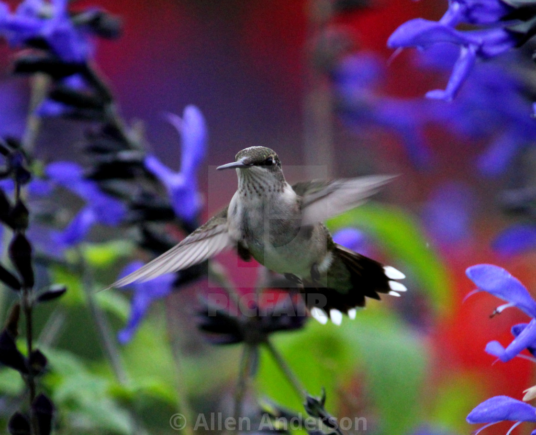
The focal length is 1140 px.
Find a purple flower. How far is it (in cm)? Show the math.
Location: (456, 37)
Endpoints: (388, 39), (514, 46)
Size in the image = sqrt((514 - 388)^2 + (46 - 39)^2) = 126 px
Physical size: about 3.2 cm
Distance from the camera = focal length * physical size / size in the image = 1140 * 3.2 / 126 = 29.0 cm
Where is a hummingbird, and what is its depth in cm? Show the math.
Location: (288, 236)
Endpoints: (206, 221), (404, 277)
Size in the image = sqrt((404 - 206)^2 + (277 - 221)^2) = 206 px
Physical size: about 5.6 cm
Distance from the camera = focal length * physical size / size in the image = 1140 * 5.6 / 206 = 31.0 cm
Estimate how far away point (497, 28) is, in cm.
29.4
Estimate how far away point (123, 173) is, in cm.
36.7
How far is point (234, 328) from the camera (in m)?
0.348
